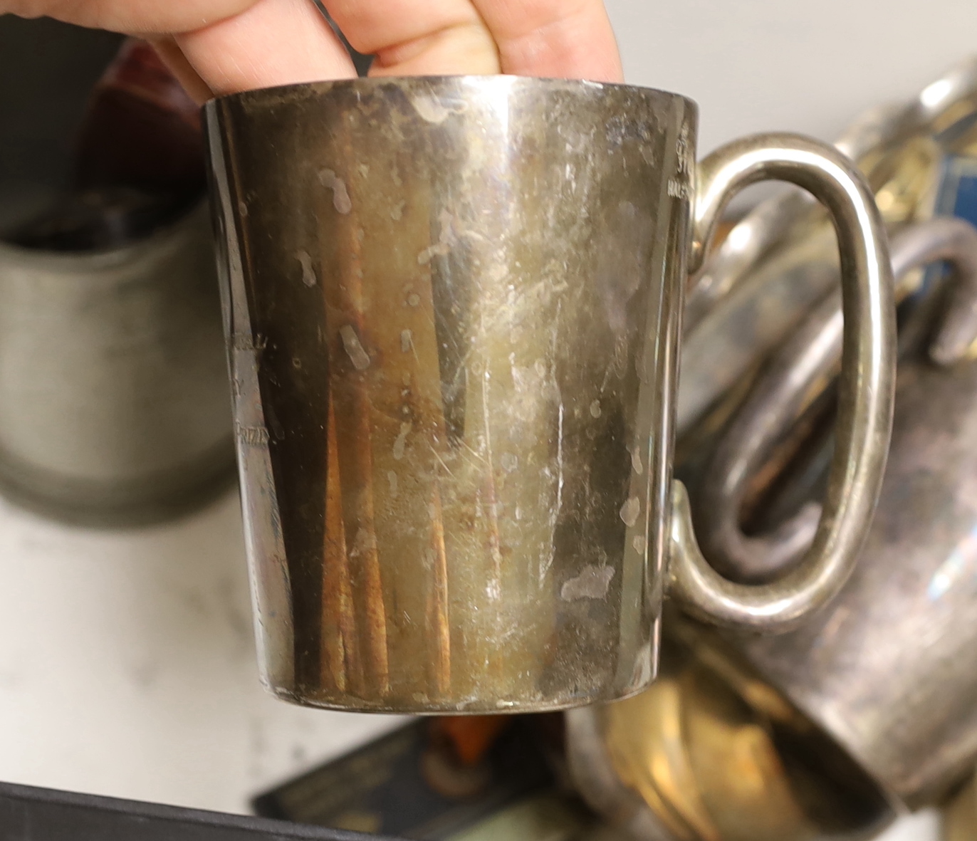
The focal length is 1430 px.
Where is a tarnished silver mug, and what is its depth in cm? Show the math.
Location: (494, 384)
Edges: (494, 76), (499, 706)
Size in pixels = √((499 − 494)² + (706 − 76)²) = 630 px
Real size ≈ 9.3 cm
Distance = focal length × real size / size in pixels = 1430 × 9.3 / 630 = 21.1 cm
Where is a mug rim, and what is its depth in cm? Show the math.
Location: (440, 81)
Edges: (205, 105), (693, 100)
Size in pixels = √((693 − 205)² + (105 − 100)²) = 488 px
Real size ≈ 6.9 cm
Distance = focal length × real size / size in pixels = 1430 × 6.9 / 488 = 20.2 cm
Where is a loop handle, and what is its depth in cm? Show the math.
Location: (852, 392)
Edges: (785, 630), (824, 146)
Size in pixels = √((824 − 785)² + (630 − 146)²) = 486 px
Real size ≈ 8.0 cm
Distance = focal length × real size / size in pixels = 1430 × 8.0 / 486 = 23.5 cm
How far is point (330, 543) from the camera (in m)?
0.213
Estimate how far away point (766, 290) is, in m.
0.296
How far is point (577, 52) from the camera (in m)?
0.256
